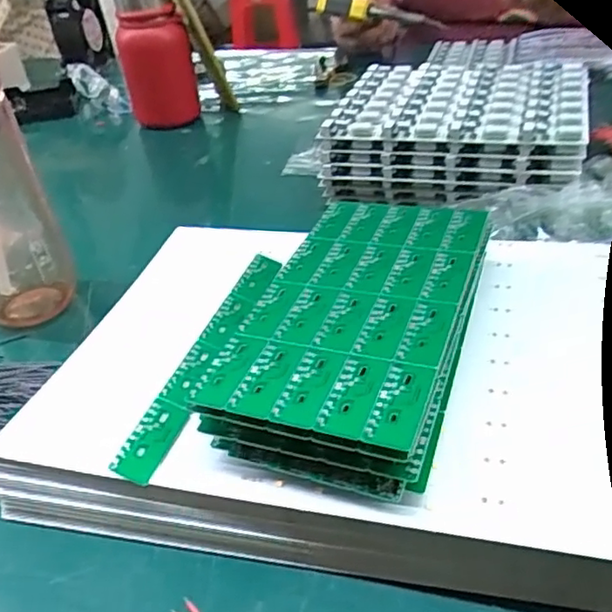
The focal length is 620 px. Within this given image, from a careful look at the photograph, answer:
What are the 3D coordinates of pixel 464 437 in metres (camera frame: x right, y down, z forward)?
(0.073, 0.061, 0.286)

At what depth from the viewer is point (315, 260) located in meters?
0.349

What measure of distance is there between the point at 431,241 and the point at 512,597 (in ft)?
0.602

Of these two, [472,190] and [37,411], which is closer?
[37,411]

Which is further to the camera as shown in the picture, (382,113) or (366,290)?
(382,113)

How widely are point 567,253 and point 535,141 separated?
113 mm

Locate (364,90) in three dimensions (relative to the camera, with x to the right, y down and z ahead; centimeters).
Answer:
(5.7, -20.7, 59.5)

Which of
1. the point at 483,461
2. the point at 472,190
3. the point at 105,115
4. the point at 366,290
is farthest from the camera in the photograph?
the point at 105,115

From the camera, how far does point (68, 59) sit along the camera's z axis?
0.943m

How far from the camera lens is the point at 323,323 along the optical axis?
0.986 ft

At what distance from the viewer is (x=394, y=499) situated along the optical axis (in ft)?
0.837

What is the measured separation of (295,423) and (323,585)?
3.18 inches

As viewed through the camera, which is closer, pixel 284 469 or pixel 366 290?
pixel 284 469

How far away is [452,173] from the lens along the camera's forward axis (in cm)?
49.8

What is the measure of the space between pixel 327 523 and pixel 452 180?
1.076 feet

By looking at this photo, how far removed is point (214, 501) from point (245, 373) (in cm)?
5.9

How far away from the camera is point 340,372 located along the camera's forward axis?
27.1 centimetres

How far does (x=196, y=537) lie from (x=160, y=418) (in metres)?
0.059

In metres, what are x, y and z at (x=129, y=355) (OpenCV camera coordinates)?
(-0.124, 0.035, 0.436)

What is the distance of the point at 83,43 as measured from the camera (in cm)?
100.7

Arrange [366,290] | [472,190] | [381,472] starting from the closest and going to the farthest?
[381,472], [366,290], [472,190]

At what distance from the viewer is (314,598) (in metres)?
0.271

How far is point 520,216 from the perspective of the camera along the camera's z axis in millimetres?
466
